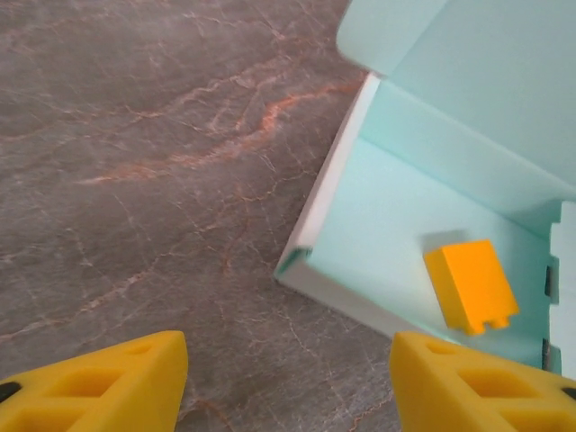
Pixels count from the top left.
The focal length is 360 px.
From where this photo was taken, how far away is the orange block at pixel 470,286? approximately 16.9 cm
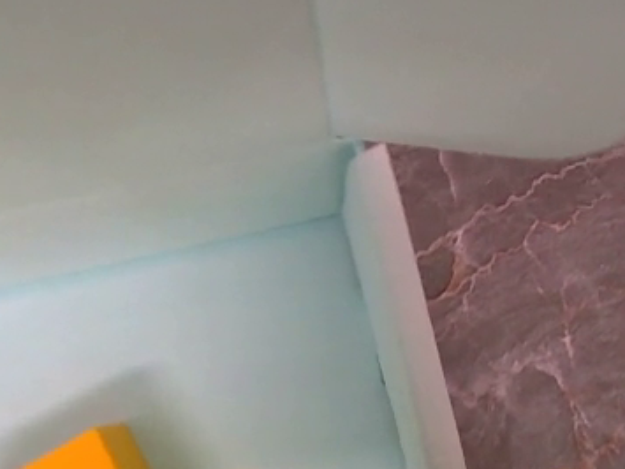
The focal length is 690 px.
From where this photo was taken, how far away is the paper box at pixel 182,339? approximately 14.9 cm
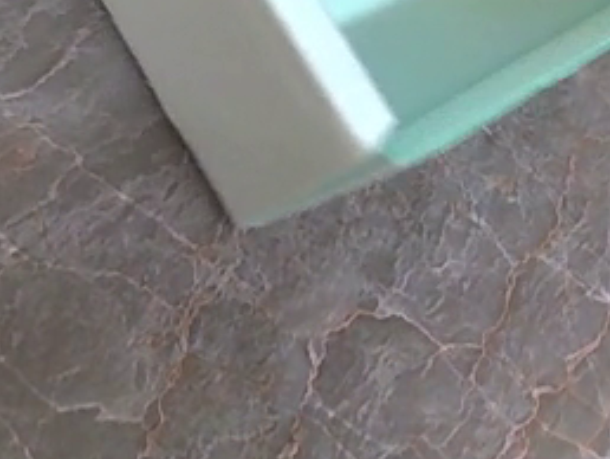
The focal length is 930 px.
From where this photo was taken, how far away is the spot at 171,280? approximately 13.9 cm
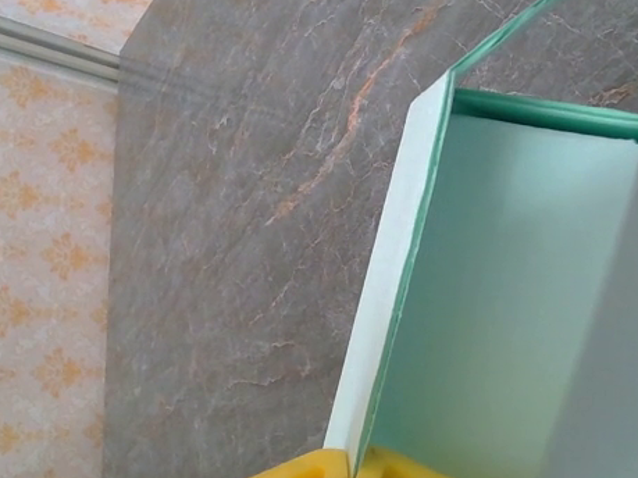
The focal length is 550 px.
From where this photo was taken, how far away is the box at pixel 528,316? approximately 9.4 cm
